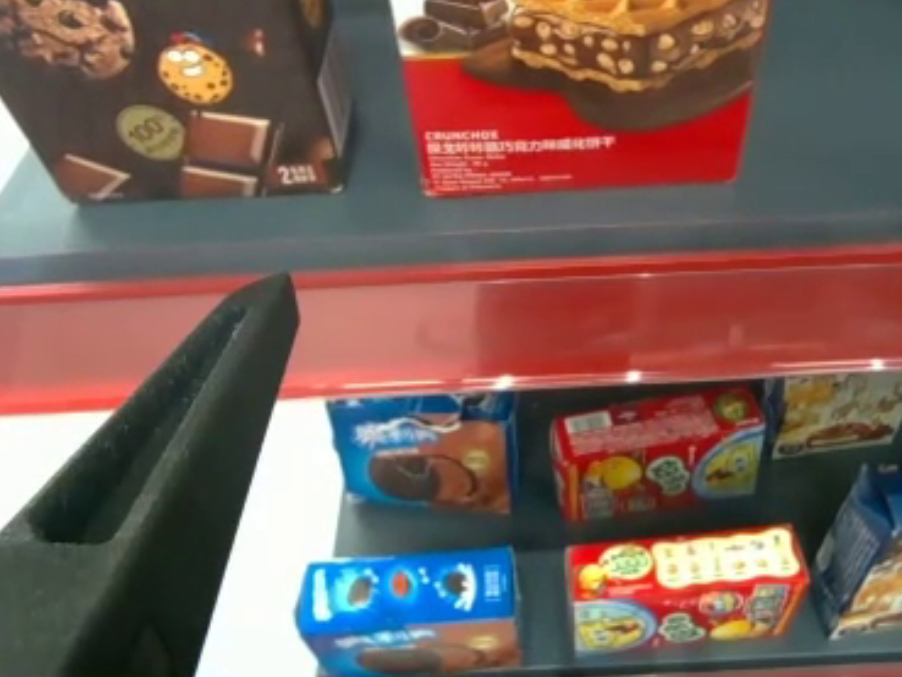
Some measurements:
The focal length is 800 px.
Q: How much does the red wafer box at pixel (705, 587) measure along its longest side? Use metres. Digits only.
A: 0.137
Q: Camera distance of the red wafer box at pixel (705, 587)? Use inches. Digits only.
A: 18.2
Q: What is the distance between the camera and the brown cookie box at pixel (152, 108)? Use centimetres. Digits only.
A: 20.1
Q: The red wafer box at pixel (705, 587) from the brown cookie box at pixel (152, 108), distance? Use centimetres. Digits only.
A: 38.1
